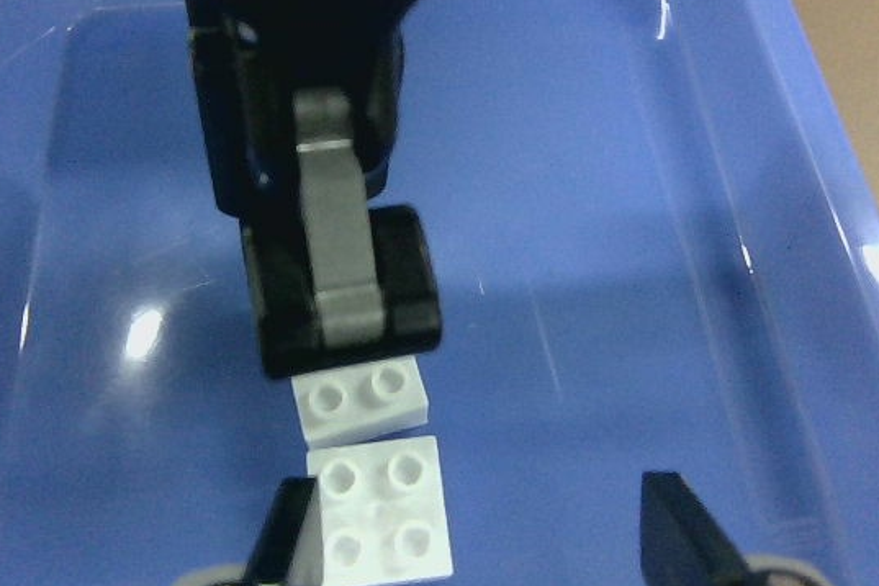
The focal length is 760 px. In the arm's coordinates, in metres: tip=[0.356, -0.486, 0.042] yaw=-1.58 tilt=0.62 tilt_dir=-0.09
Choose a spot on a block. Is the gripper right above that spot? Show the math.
Block: pixel (383, 522)
Where the gripper would land: (462, 541)
Error right in the image ≈ -0.020 m
Error up in the image ≈ 0.001 m
Image right, in the arm's axes = (cos(yaw), sin(yaw)) = (cos(-1.58), sin(-1.58)) = (-0.009, -1.000)
Image up, in the arm's axes = (-sin(yaw), cos(yaw)) = (1.000, -0.009)
Move = error right × image right + error up × image up = -0.020 × (-0.009, -1.000) + 0.001 × (1.000, -0.009) = (0.001, 0.020) m
Goal = tip + move = (0.356, -0.486) + (0.001, 0.020) = (0.357, -0.466) m
Length of the move = √(0.001² + 0.020²) = 0.02002 m
Lined up (within 0.02 m)? 0.02002 ≥ 0.02, so no
